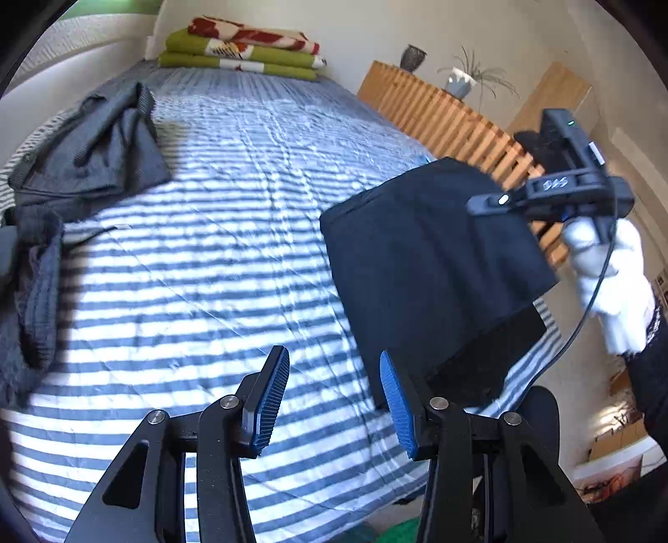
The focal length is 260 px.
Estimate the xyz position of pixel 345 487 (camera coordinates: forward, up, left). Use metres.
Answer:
(0.179, -0.170, -0.009)

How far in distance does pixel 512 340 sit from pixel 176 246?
524 millimetres

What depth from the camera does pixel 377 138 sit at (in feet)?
2.30

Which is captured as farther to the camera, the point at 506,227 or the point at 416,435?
the point at 506,227

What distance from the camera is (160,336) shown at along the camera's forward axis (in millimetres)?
195

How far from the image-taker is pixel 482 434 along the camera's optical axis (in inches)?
2.49

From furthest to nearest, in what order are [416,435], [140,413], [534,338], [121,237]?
[534,338] → [121,237] → [140,413] → [416,435]

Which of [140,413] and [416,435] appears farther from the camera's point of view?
[140,413]

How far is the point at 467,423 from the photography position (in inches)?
2.51

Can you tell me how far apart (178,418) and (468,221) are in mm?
244

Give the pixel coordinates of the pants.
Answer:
(430,259)

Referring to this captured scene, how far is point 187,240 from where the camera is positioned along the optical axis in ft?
0.86

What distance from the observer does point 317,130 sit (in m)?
0.58

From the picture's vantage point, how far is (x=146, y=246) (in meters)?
0.24

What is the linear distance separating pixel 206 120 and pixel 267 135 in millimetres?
156

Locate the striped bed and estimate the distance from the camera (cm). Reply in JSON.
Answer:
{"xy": [217, 251], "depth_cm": 27.1}

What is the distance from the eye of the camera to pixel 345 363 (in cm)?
25.3

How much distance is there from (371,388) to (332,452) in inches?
2.95

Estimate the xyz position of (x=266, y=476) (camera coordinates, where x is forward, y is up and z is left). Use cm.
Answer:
(16.3, -14.7, 5.4)
